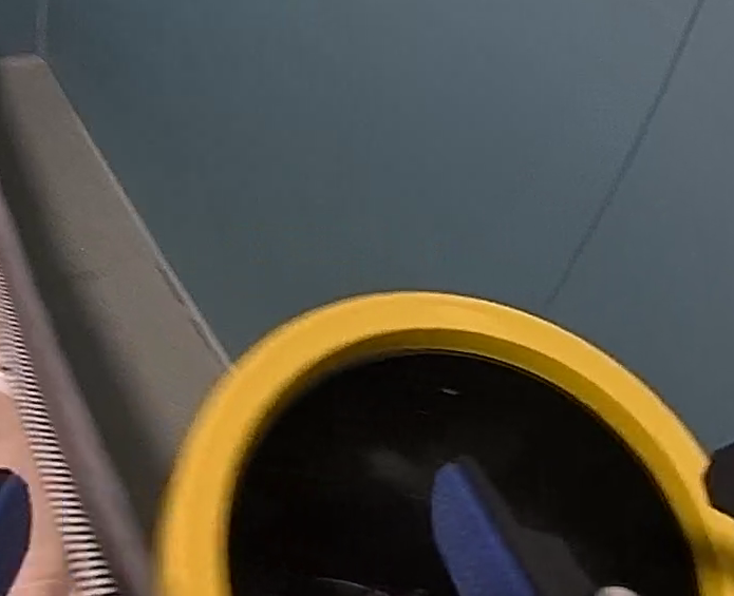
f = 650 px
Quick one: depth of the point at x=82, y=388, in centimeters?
About 85.6 cm
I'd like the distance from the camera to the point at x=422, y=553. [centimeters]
About 38.8 cm
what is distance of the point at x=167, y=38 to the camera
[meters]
About 0.884 m
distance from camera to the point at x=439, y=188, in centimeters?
About 54.5 cm
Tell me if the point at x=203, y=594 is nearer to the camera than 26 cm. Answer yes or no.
Yes
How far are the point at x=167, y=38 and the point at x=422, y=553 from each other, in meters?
About 0.810 m
